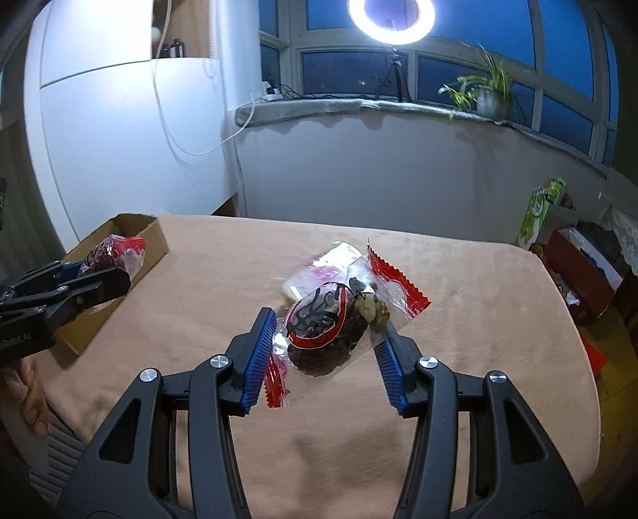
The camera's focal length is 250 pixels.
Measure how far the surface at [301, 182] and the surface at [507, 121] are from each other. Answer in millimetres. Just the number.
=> 725
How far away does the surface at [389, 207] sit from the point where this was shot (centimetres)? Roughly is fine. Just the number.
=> 78
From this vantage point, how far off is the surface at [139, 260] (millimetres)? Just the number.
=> 135
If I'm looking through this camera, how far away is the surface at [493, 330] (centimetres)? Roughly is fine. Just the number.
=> 22
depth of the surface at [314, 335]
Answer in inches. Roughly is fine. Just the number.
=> 4
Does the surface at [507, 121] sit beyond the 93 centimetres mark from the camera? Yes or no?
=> no
